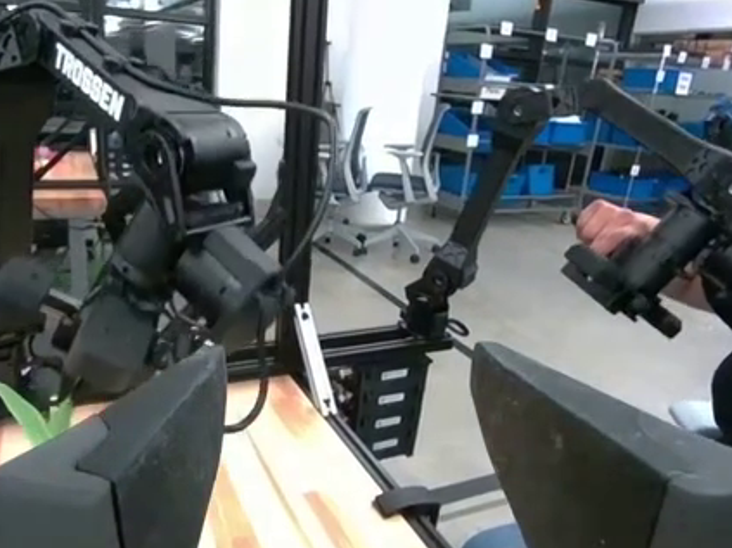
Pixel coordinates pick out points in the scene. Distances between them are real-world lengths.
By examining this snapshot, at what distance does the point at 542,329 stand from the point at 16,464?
355.8 centimetres

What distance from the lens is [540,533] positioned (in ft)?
0.282

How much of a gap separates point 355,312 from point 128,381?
2862 mm

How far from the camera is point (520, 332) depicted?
3.348 meters

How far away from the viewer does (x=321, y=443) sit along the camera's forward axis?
0.651 metres

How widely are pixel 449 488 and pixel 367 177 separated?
283.7 centimetres

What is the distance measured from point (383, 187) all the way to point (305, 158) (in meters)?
3.618

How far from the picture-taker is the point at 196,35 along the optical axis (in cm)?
442.9

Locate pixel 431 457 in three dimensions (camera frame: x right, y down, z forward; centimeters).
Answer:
(23.7, 68.1, 212.1)

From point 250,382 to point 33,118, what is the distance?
42.4cm

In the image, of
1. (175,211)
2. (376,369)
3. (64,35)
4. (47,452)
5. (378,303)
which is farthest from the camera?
(378,303)

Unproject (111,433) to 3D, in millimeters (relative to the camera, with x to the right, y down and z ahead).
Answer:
(-32, 20, 66)

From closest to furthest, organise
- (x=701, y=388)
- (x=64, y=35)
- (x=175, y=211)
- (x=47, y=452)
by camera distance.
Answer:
(x=47, y=452), (x=175, y=211), (x=64, y=35), (x=701, y=388)

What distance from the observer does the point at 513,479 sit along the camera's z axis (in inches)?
3.67

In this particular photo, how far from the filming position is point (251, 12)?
167.00 inches

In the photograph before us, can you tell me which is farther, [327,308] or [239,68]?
[239,68]

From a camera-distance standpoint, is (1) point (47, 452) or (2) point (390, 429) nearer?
(1) point (47, 452)

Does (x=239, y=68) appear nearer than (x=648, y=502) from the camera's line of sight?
No

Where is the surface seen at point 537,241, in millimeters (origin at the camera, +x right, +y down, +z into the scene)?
(1558, -305, 5377)

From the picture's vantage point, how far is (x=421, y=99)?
443.0 cm

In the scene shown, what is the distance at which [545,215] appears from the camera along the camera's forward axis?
635.6 centimetres

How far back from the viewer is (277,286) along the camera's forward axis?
0.404 metres

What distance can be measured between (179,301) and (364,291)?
10.541 feet
